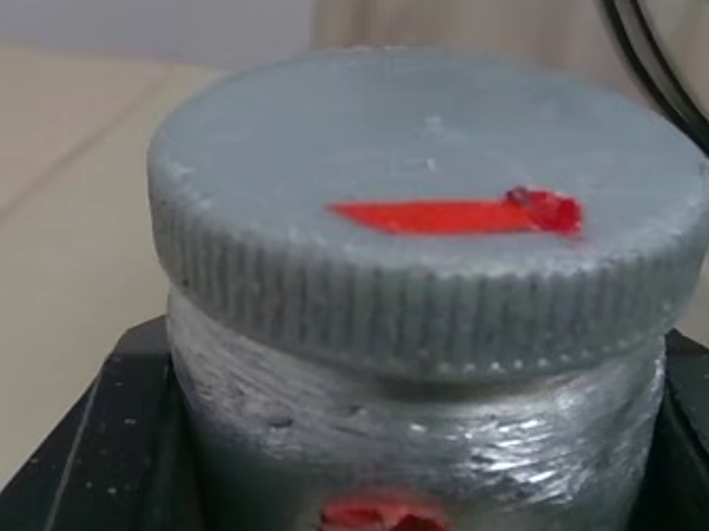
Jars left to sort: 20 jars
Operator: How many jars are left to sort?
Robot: There are 20 jars left to sort.
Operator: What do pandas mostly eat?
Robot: Pandas mostly eat bamboo.
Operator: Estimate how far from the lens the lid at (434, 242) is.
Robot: Roughly 0.057 meters.
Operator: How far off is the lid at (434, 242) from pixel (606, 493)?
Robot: Around 0.027 meters, point to point.
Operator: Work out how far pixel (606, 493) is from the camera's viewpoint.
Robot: Its depth is about 0.068 meters.
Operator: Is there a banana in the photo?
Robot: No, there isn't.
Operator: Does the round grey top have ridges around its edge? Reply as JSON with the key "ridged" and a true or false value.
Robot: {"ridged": true}
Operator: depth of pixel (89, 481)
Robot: 0.064 meters from the camera.
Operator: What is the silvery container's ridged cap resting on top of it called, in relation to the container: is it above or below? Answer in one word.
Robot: Above
